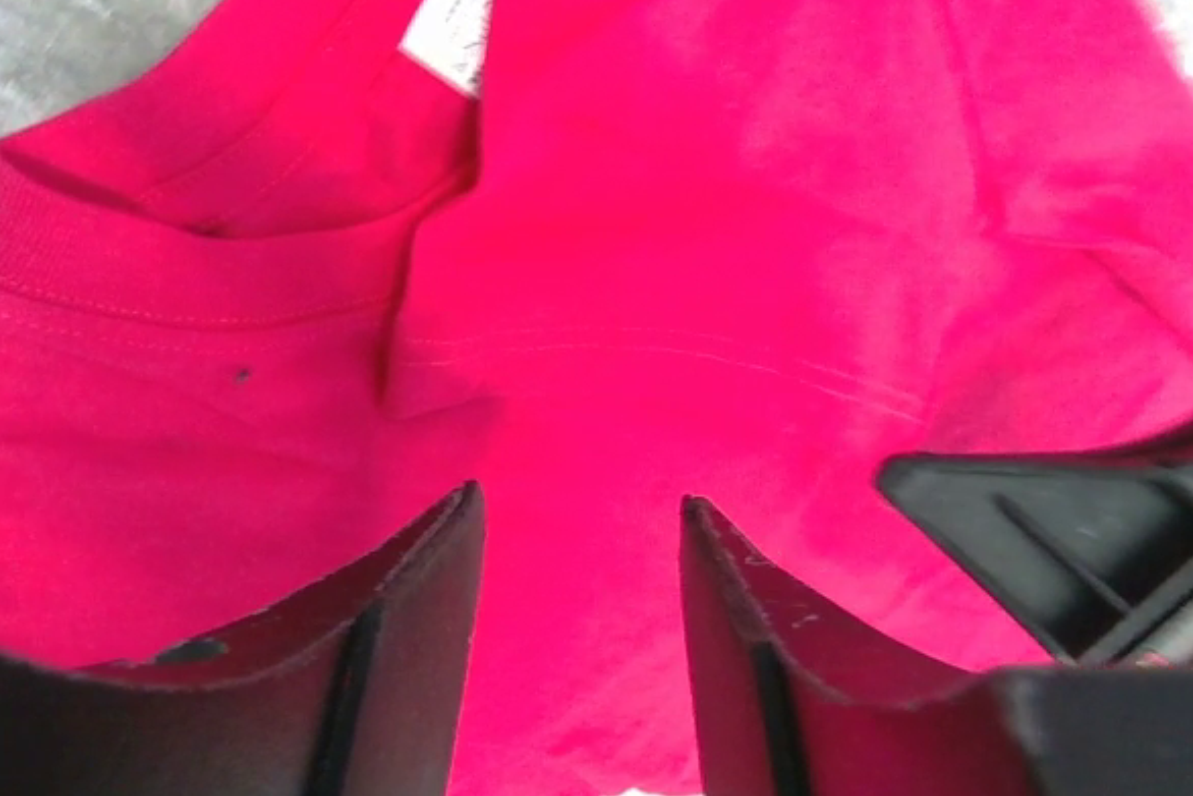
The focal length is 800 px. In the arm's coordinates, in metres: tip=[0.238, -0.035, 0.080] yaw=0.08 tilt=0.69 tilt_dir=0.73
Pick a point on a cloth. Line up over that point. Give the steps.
Cloth: pixel (799, 204)
Where the gripper would land: (449, 384)
Gap right in the picture ≈ 0.108 m
Gap up in the picture ≈ 0.032 m
Picture right, in the arm's axes = (cos(yaw), sin(yaw)) = (cos(0.08), sin(0.08)) = (0.997, 0.080)
Picture up, in the arm's axes = (-sin(yaw), cos(yaw)) = (-0.080, 0.997)
Move = gap right × picture right + gap up × picture up = 0.108 × (0.997, 0.080) + 0.032 × (-0.080, 0.997) = (0.105, 0.041) m
Target = tip + move = (0.238, -0.035) + (0.105, 0.041) = (0.343, 0.006) m
Length of the move = √(0.105² + 0.041²) = 0.113 m
Lined up already (within 0.02 m)? 0.113 ≥ 0.02, so no
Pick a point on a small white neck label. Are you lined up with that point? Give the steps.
Small white neck label: pixel (444, 41)
Where the gripper would land: (449, 384)
Gap right in the picture ≈ 0.007 m
Gap up in the picture ≈ 0.077 m
Picture right, in the arm's axes = (cos(yaw), sin(yaw)) = (cos(0.08), sin(0.08)) = (0.997, 0.080)
Picture up, in the arm's axes = (-sin(yaw), cos(yaw)) = (-0.080, 0.997)
Move = gap right × picture right + gap up × picture up = 0.007 × (0.997, 0.080) + 0.077 × (-0.080, 0.997) = (0.001, 0.077) m
Target = tip + move = (0.238, -0.035) + (0.001, 0.077) = (0.239, 0.042) m
Length of the move = √(0.001² + 0.077²) = 0.077 m
Lined up (within 0.02 m)? 0.077 ≥ 0.02, so no
